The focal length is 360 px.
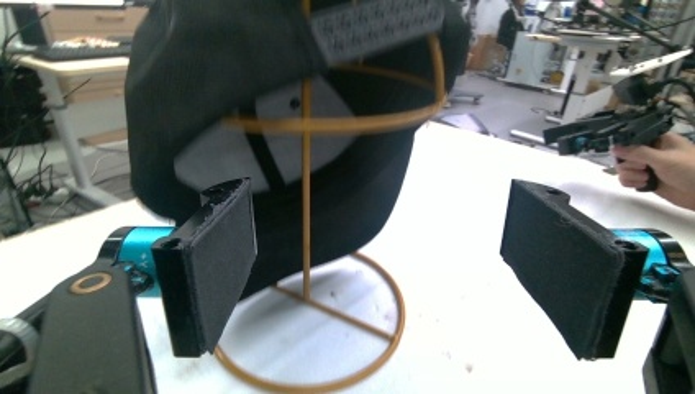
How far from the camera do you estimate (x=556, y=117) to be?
3525 millimetres

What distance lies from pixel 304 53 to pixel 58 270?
32.4 centimetres

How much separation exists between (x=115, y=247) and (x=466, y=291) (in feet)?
0.997

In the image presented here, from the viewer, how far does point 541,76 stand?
4.768 m

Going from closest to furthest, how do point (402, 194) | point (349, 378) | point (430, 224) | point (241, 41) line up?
point (241, 41), point (349, 378), point (430, 224), point (402, 194)

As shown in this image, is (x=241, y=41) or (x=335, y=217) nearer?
(x=241, y=41)

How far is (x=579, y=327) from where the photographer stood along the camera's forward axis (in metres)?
0.074

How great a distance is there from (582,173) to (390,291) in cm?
47.7

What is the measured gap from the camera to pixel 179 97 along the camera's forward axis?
0.147 meters

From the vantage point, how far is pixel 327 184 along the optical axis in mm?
264

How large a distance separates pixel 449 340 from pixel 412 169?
33.8cm

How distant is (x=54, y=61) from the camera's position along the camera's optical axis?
112.8cm

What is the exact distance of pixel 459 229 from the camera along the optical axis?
0.422m

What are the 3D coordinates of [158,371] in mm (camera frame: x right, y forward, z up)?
(-126, 235, -116)

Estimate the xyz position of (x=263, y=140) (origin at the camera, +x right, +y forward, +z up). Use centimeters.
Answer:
(-5.5, 23.2, 3.7)

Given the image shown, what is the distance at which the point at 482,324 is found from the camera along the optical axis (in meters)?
0.290

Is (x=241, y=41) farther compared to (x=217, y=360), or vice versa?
(x=217, y=360)

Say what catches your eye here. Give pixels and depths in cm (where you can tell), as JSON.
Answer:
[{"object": "white counter", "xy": [461, 240], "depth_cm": 40.1}, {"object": "black cap", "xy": [248, 107]}]
